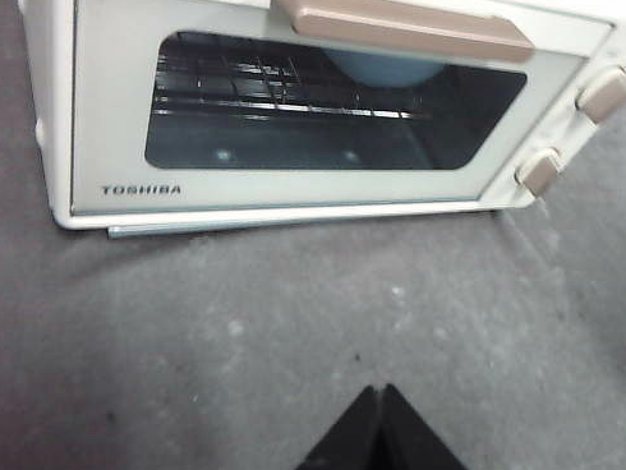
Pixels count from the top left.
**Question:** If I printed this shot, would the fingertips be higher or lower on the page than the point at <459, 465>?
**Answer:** higher

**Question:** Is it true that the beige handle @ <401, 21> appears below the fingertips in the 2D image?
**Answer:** no

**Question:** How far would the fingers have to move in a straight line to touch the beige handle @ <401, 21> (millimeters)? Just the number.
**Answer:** 191

